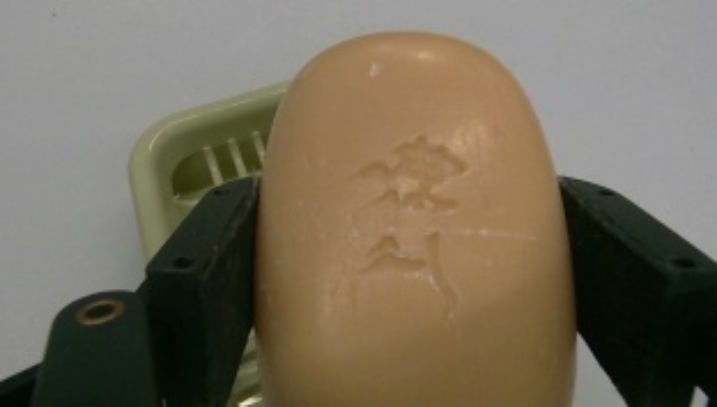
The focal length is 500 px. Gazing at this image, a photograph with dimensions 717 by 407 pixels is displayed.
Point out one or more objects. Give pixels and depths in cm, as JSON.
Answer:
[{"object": "green soap dish", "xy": [166, 152], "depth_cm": 16.0}, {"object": "soap bar", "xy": [414, 254], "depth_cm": 7.5}]

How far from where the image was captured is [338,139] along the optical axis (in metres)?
0.082

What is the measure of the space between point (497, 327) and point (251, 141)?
0.123m

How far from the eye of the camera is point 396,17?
9.16 inches

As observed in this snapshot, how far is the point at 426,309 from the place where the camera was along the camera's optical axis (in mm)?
72

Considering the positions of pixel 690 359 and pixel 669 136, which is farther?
pixel 669 136

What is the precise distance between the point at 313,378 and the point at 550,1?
0.771 ft

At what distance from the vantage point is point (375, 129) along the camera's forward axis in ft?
0.268

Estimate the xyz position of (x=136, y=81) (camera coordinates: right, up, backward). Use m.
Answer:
(-0.094, 0.052, -0.207)

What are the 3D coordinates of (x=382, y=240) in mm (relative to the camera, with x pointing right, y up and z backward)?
(4, -5, -76)

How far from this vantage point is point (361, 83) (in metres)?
0.085

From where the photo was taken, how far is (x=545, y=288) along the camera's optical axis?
0.256 feet

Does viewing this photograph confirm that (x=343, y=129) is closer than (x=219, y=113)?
Yes

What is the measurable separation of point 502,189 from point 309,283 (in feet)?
0.111

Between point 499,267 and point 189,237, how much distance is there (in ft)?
0.153

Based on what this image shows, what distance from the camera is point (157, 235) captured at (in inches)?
5.61

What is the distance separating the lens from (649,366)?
0.232 ft

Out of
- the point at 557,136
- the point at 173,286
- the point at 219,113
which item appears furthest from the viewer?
the point at 557,136
